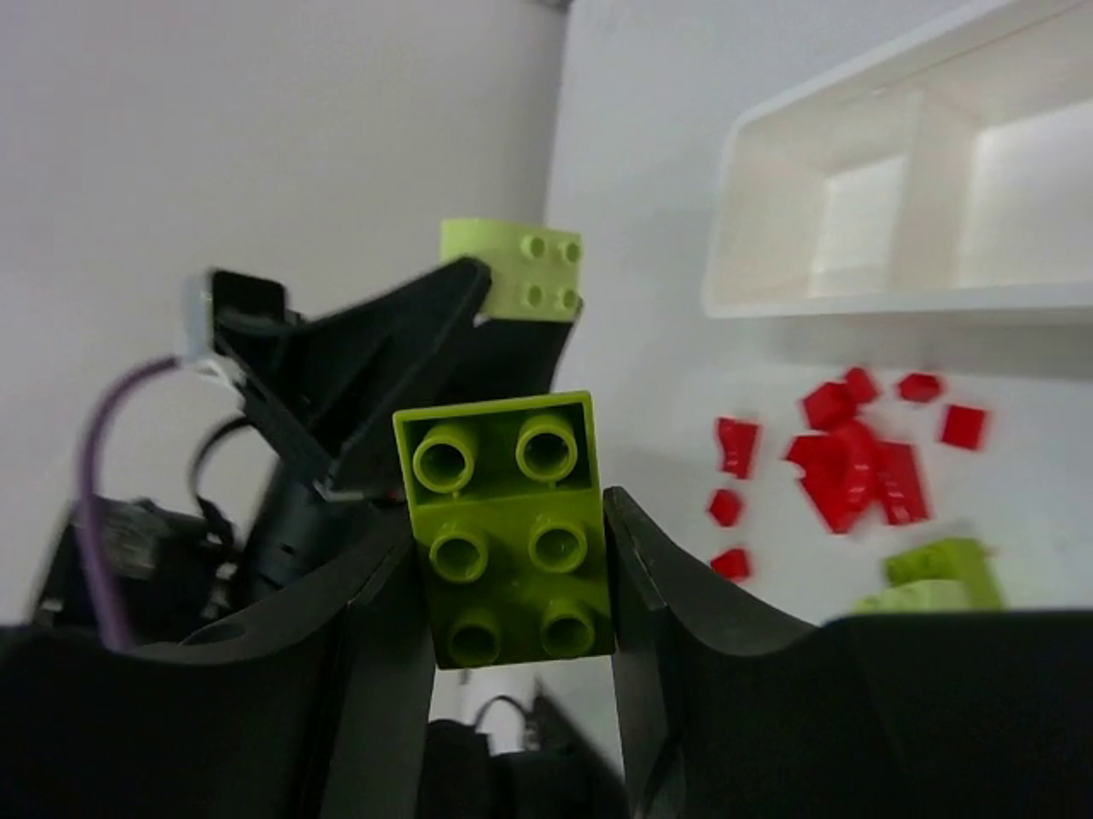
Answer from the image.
If the goal is to get the green brick located at column 953, row 558 farther from the photo's vertical midline, should I tap its right or left side?
Answer:
left
If the lime yellow-green studded plastic brick located at column 499, row 473 slid steadily leftward across the picture while the green brick located at column 953, row 558 stayed put, would their side-to-side gap shrink at first?
Answer:
no
Compared with the lime yellow-green studded plastic brick located at column 499, row 473, does the green brick located at column 953, row 558 need the focus ring turned more toward infinity?
Answer:
yes
For a grab at the centre of this view, which way should the robot correct to get the white tray located at column 919, row 180, right or left?
Answer:
right
If you had to point to where the white tray located at column 919, row 180 isn't, would you point right or left of centre?
Answer:
left
